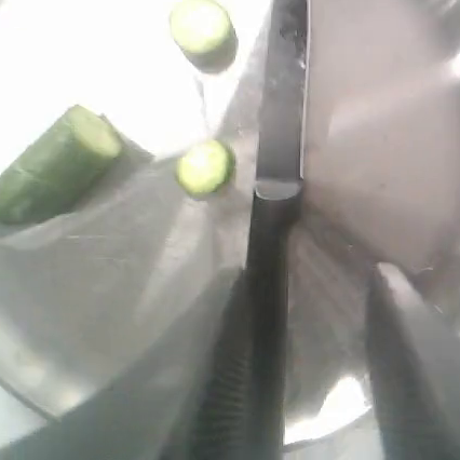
Q1. Need the vegetable at (57, 168)'s length. Use centimetres.
A1. approximately 6 centimeters

Q2. Width of the vegetable at (57, 168) please. Use centimetres.
A2. approximately 3 centimeters

